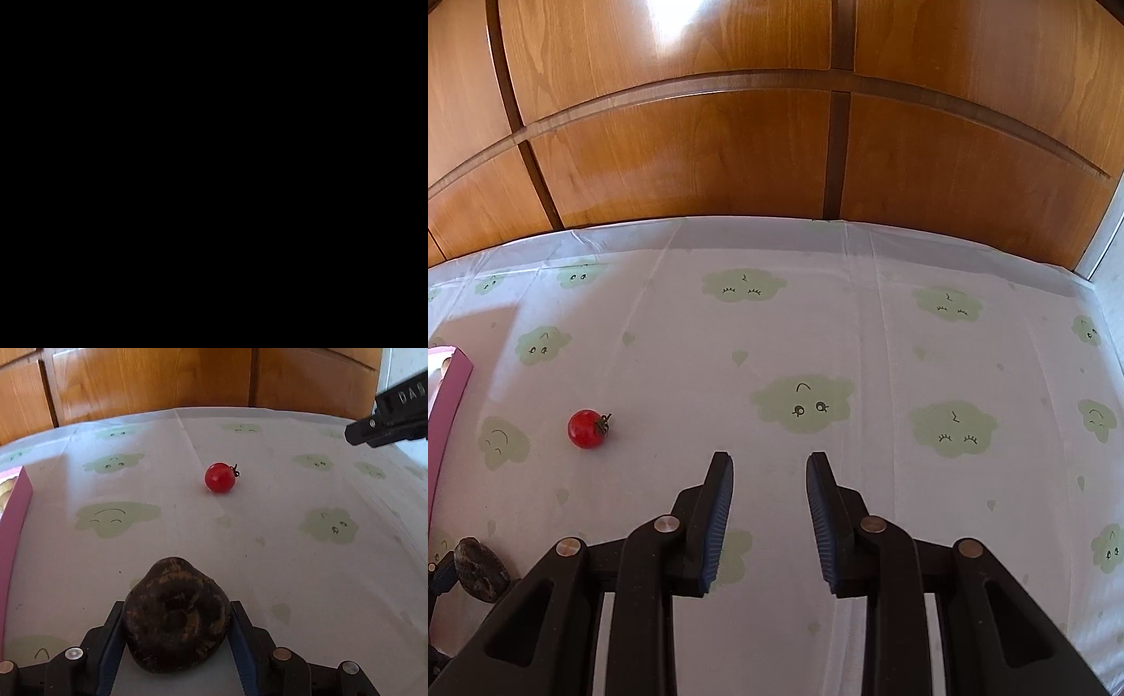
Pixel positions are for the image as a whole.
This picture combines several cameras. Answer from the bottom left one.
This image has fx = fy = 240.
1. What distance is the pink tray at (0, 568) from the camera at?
0.104 m
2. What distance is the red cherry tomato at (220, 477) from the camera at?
0.196 m
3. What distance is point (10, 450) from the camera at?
0.282 m
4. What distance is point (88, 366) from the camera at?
0.313 m
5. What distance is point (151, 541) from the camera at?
0.157 m
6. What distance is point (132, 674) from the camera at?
0.090 m
